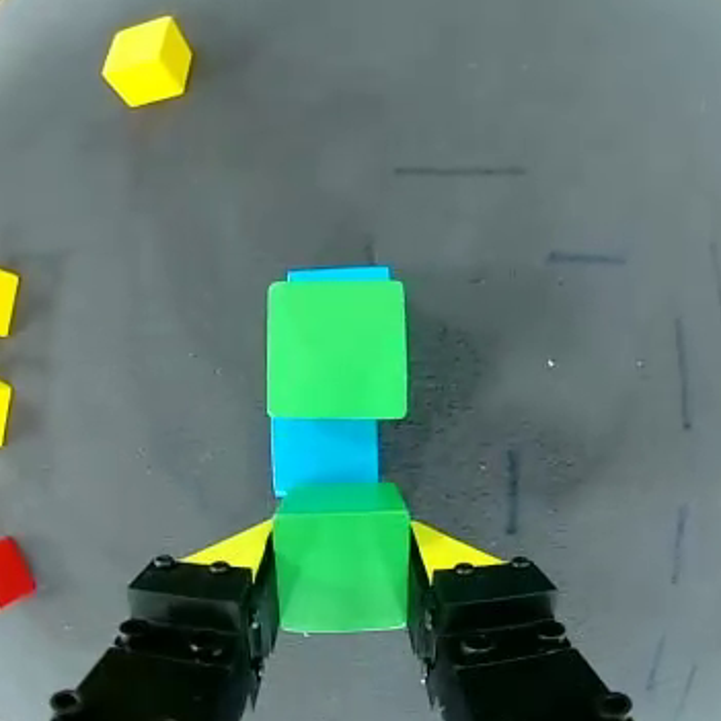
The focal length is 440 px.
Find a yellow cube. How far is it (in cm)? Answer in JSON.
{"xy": [146, 66], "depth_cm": 13.7}
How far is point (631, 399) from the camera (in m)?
0.143
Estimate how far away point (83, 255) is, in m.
0.159
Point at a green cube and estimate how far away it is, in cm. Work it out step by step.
Pixel: (337, 358)
Opposite edges: (268, 349), (405, 349)
Size in pixels = 405 - 268 = 137 px
True size ~ 2.9 cm
Depth = focal length * true size / size in pixels = 440 * 2.9 / 137 = 9.3 cm
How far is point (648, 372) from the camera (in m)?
0.143
